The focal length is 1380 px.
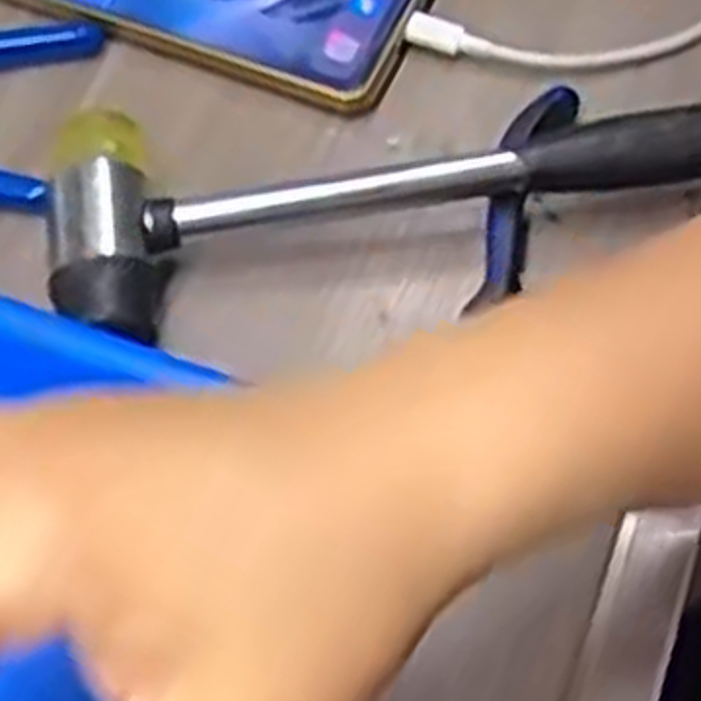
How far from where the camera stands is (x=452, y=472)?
0.232m

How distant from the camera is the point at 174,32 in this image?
1.400ft

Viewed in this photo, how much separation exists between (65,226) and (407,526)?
0.184 m

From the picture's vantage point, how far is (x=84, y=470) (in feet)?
0.708

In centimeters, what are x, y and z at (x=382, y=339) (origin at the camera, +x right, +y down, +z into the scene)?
(0.9, -0.3, 38.9)

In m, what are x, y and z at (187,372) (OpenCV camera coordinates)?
(-0.041, 0.005, 0.352)

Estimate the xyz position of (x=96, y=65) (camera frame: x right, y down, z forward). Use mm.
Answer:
(-82, -92, 438)

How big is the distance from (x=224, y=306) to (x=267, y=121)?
71 mm

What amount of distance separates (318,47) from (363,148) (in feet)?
0.114

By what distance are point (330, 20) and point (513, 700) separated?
21.1cm

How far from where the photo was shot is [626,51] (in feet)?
1.422

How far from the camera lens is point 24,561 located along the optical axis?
21.0 cm

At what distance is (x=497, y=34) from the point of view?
436mm

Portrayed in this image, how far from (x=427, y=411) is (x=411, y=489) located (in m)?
0.017

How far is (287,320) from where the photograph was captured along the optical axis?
1.285 ft

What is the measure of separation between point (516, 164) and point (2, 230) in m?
0.152

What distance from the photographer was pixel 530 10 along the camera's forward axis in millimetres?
440

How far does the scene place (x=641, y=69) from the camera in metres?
0.432
